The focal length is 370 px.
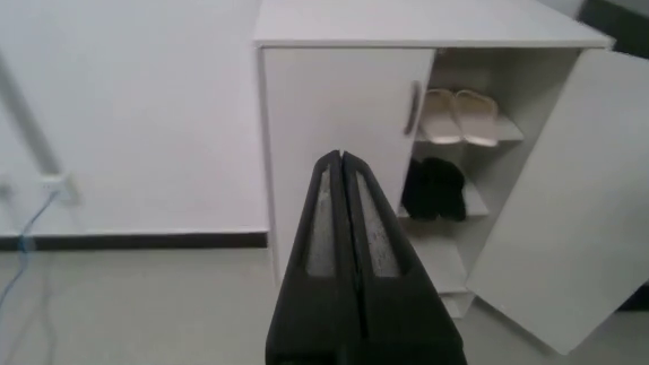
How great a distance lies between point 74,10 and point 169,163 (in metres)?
0.418

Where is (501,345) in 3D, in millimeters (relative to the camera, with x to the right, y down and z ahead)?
(510, 471, 1090)

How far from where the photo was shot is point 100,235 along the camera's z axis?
117.9cm

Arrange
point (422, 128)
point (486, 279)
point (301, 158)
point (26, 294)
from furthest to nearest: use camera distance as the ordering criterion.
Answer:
1. point (26, 294)
2. point (486, 279)
3. point (422, 128)
4. point (301, 158)

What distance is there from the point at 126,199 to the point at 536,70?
1106mm

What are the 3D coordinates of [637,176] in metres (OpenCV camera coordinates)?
(0.523, -0.010, 0.637)

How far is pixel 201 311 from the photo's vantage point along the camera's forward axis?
1098mm

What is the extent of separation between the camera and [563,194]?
0.730 m

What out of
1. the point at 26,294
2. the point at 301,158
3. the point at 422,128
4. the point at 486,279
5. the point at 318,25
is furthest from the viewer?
the point at 26,294

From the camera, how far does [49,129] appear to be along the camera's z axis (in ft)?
3.011

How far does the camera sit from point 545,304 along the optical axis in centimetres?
88.0

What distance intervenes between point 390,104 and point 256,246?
812mm

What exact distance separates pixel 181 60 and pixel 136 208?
0.524 metres

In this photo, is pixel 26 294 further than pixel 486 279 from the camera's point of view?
Yes

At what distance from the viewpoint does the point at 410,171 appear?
0.985 meters

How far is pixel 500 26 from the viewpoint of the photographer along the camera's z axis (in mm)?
591

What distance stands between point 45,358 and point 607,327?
163.8 centimetres

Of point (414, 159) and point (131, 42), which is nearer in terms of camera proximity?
point (131, 42)

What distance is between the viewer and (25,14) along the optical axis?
0.740 m

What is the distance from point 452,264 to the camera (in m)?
1.083

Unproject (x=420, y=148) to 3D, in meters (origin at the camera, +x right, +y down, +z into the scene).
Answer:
(0.264, -0.094, 1.043)

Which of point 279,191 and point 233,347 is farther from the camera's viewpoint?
point 233,347

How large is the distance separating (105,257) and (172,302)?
30.7cm
